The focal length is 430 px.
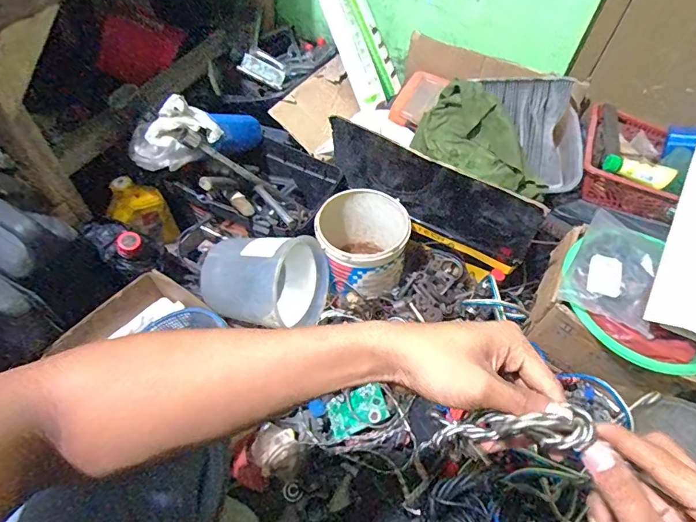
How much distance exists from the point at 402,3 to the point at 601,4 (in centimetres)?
40.3

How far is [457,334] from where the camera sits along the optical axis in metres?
0.306

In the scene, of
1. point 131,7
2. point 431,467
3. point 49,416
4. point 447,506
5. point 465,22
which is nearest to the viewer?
point 49,416

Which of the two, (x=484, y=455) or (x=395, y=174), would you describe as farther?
(x=395, y=174)

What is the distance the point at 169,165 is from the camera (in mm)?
800

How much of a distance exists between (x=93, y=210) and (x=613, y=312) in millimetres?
948

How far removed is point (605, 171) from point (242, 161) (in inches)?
28.84

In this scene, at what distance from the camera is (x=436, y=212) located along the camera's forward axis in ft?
2.658

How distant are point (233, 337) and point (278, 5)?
975mm

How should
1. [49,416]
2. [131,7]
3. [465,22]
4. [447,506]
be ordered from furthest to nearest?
[465,22] → [131,7] → [447,506] → [49,416]

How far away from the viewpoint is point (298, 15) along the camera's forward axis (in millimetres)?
1031

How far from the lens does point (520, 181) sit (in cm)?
79.1

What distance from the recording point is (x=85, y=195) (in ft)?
2.670

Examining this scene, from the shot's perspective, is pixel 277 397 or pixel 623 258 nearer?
pixel 277 397

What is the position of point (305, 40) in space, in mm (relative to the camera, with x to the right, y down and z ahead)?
(-100, -529, 1007)

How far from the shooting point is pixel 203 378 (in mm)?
300

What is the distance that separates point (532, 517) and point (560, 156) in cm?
62.9

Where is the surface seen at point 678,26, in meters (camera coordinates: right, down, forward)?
(0.613, -0.435, 0.756)

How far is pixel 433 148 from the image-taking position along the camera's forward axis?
32.15 inches

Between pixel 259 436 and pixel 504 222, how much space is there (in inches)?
22.16

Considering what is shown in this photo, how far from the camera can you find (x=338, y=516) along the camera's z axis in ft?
2.323

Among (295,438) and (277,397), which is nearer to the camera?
(277,397)

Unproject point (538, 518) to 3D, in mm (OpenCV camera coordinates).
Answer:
(308, 412, 699)
